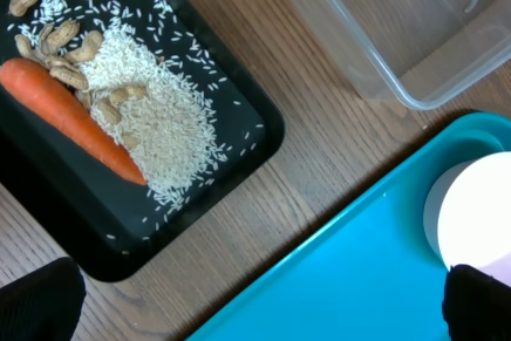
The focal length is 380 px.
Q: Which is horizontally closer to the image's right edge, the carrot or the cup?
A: the cup
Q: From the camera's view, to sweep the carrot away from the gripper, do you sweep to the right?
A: no
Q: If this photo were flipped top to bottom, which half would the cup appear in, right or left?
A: right
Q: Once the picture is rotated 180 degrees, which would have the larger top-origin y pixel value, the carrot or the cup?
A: the carrot
